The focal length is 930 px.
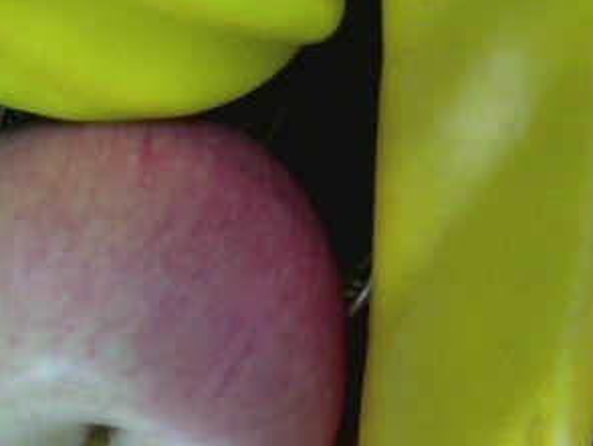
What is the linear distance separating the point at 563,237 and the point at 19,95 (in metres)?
0.081

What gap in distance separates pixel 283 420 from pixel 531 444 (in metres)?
0.038

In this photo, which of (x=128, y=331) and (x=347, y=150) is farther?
(x=347, y=150)

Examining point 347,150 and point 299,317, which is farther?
point 347,150

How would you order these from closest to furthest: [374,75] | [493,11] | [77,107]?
[493,11] < [77,107] < [374,75]

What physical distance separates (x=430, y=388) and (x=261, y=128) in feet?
0.224

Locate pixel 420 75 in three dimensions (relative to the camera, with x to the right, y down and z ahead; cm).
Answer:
(1.7, -2.0, 12.8)

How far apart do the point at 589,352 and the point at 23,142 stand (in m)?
0.092

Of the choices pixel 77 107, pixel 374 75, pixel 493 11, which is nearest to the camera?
pixel 493 11

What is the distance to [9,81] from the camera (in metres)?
0.136

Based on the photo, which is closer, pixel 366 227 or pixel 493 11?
pixel 493 11

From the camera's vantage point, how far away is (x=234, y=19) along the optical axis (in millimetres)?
123

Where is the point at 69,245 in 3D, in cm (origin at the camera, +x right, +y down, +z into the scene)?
(-3.2, 0.3, 13.6)

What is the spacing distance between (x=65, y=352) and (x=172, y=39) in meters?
0.047

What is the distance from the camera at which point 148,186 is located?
14.2 cm

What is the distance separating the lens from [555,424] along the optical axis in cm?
13.4

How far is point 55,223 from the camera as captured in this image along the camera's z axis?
0.137 metres

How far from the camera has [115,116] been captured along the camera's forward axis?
14.5 cm

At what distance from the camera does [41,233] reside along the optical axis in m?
0.137

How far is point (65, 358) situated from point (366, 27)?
0.263 ft

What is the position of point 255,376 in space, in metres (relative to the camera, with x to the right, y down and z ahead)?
(-0.006, 0.023, 0.141)

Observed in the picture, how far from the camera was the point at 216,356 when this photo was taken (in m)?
0.138

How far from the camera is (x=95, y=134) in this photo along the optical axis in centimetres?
14.6
